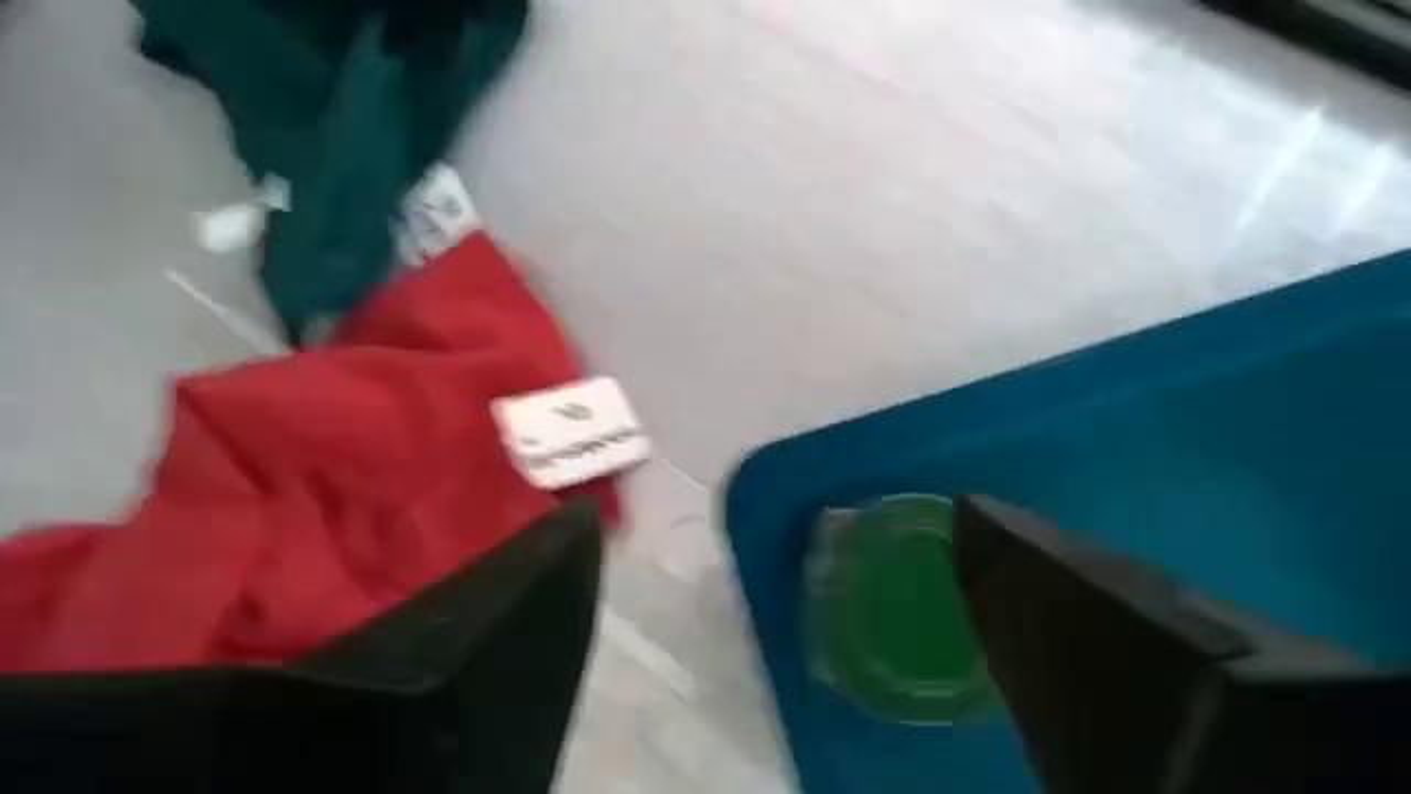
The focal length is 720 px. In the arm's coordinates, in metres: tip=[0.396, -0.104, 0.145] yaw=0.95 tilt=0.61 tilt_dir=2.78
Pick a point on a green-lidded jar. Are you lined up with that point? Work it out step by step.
Green-lidded jar: pixel (896, 607)
Where the gripper would land if lowered vertically: (825, 547)
Gap right in the image ≈ 0.018 m
Gap up in the image ≈ -0.015 m
Image right, in the arm's axes = (cos(yaw), sin(yaw)) = (cos(0.95), sin(0.95)) = (0.582, 0.813)
Image up, in the arm's axes = (-sin(yaw), cos(yaw)) = (-0.813, 0.582)
Move = gap right × image right + gap up × image up = 0.018 × (0.582, 0.813) + (-0.015) × (-0.813, 0.582) = (0.023, 0.006) m
Goal = tip + move = (0.396, -0.104) + (0.023, 0.006) = (0.419, -0.098) m
Length of the move = √(0.023² + 0.006²) = 0.024 m
Lined up (within 0.02 m)? 0.024 ≥ 0.02, so no
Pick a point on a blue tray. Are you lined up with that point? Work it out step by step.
Blue tray: pixel (1235, 420)
Where the gripper would land if lowered vertically: (825, 547)
Gap right in the image ≈ 0.142 m
Gap up in the image ≈ 0.042 m
Image right, in the arm's axes = (cos(yaw), sin(yaw)) = (cos(0.95), sin(0.95)) = (0.582, 0.813)
Image up, in the arm's axes = (-sin(yaw), cos(yaw)) = (-0.813, 0.582)
Move = gap right × image right + gap up × image up = 0.142 × (0.582, 0.813) + 0.042 × (-0.813, 0.582) = (0.048, 0.140) m
Goal = tip + move = (0.396, -0.104) + (0.048, 0.140) = (0.444, 0.036) m
Length of the move = √(0.048² + 0.140²) = 0.148 m
Lined up (within 0.02 m)? 0.148 ≥ 0.02, so no
